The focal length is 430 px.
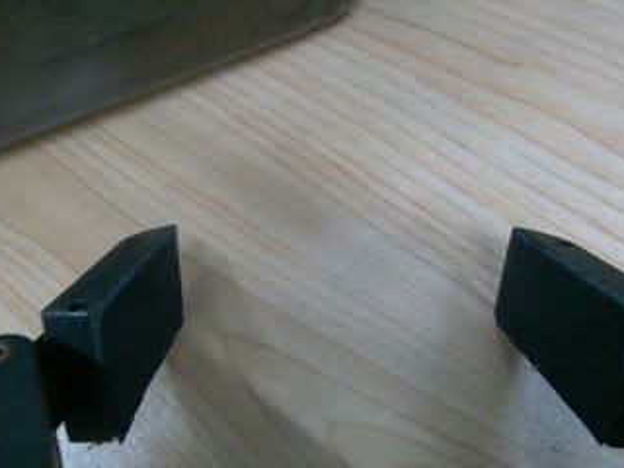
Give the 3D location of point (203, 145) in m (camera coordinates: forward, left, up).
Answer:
(0.126, 0.032, 0.027)

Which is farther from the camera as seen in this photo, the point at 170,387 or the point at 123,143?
the point at 123,143

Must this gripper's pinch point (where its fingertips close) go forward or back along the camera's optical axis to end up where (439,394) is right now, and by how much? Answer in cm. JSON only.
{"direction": "back", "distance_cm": 1.8}

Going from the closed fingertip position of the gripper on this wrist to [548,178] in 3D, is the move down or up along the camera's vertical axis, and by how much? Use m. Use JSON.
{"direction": "up", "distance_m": 0.022}

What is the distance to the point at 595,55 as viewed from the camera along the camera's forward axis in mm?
148

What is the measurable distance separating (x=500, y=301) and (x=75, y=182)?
117 mm

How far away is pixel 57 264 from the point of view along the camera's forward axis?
107mm

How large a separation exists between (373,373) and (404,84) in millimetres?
93

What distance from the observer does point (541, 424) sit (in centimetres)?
9.2

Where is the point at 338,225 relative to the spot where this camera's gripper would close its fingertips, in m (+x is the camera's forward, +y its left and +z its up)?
(0.002, -0.002, 0.009)

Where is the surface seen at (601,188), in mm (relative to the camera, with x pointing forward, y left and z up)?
(122, -82, 13)

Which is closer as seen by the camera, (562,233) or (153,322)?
(153,322)

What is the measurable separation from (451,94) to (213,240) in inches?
3.51

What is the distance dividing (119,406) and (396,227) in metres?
0.078

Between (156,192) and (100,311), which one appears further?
(156,192)

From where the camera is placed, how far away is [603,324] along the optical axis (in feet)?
0.216

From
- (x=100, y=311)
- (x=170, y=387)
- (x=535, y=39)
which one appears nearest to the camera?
(x=100, y=311)

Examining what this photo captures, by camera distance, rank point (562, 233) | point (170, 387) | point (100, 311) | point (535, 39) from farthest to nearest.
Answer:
point (535, 39) → point (562, 233) → point (170, 387) → point (100, 311)

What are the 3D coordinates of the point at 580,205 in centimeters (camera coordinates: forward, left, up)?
(11.9, -7.4, 0.8)

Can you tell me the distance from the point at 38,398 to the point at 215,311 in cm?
5.3

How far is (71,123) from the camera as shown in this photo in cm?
12.9

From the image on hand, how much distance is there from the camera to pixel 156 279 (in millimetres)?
78

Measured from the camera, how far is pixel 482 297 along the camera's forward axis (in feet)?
0.346

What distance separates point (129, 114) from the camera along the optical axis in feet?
0.431

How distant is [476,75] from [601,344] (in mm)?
104

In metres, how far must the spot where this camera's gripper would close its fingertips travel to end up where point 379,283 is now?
0.014

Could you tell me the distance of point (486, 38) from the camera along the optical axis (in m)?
0.151
